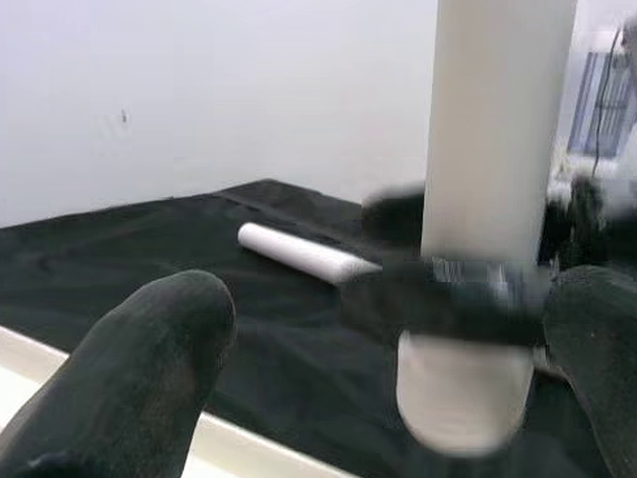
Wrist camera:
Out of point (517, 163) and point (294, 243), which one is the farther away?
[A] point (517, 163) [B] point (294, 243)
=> B
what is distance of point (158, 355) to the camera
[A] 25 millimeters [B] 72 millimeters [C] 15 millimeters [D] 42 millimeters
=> B
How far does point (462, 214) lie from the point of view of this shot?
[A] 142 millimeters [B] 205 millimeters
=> A
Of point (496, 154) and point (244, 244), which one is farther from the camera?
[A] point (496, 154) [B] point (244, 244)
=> B
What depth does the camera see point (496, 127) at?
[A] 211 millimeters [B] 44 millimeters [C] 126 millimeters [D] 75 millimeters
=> C
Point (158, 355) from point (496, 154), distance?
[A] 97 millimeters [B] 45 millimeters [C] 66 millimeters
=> A
